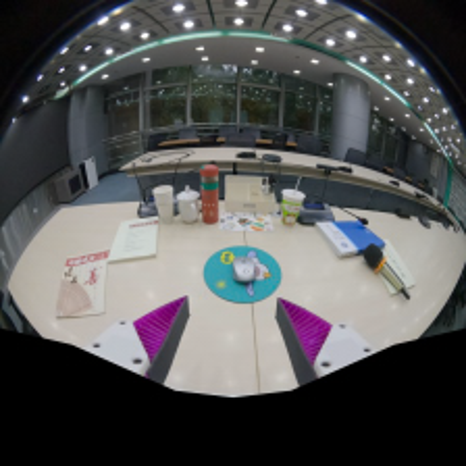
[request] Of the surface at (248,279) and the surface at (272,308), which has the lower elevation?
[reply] the surface at (272,308)
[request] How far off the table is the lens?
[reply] about 15.1 in
